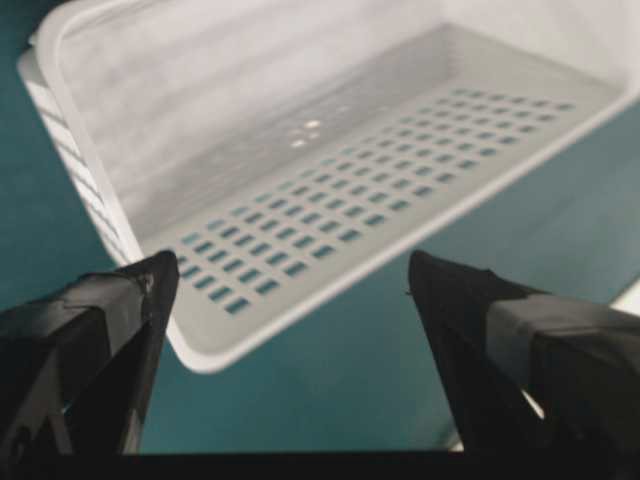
Distance of pixel (562,70) from camera < 60 centimeters?
(1) Yes (2) No
1
Which sits in front relative to the camera, pixel (349,146) or pixel (335,256)?
(1) pixel (349,146) (2) pixel (335,256)
2
Find the depth of pixel (277,270).
(1) 55.1 centimeters (2) 15.4 centimeters (3) 104.3 centimeters (4) 29.2 centimeters
4
From where this photo was taken, how far away is pixel (523,304)?
(1) 39.0 centimeters (2) 11.4 centimeters (3) 21.1 centimeters
2
